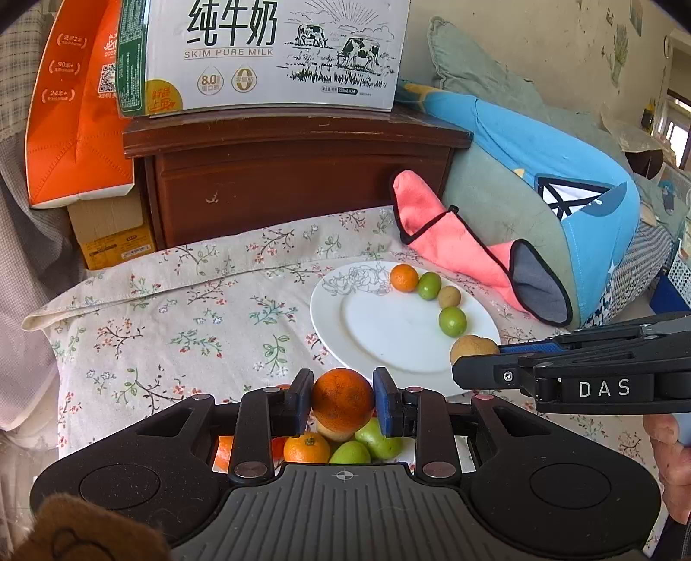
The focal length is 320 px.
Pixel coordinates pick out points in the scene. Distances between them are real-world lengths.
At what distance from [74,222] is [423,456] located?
0.53m

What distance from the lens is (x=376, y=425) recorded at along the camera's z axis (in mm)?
217

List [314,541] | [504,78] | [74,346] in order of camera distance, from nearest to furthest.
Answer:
[314,541], [74,346], [504,78]

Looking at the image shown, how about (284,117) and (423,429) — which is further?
(284,117)

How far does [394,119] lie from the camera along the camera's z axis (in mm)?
388

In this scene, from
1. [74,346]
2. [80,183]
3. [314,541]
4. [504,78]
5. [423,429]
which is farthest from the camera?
[504,78]

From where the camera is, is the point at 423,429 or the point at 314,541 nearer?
the point at 314,541

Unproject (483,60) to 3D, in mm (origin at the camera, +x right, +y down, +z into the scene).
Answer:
(375, -657, 648)

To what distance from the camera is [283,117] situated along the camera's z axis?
303 mm

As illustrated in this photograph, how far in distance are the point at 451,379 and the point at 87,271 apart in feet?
1.84

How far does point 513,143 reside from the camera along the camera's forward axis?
1.283 feet

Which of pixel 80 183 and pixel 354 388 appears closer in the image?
pixel 354 388

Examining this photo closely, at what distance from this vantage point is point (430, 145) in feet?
1.46

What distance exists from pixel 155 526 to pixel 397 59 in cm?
52.5

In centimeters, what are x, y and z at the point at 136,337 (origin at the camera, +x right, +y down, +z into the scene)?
(-20.5, 3.7, 26.6)

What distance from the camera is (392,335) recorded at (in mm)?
317

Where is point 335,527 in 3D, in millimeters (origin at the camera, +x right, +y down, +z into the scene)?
(-2, 38, 44)

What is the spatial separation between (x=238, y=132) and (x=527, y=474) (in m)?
0.35

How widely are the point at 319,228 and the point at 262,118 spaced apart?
16.0 cm

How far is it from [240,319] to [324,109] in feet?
0.92

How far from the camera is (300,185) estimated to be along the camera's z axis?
0.39 m

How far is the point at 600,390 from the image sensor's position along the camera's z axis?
0.09 metres

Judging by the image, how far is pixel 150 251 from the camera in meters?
0.47
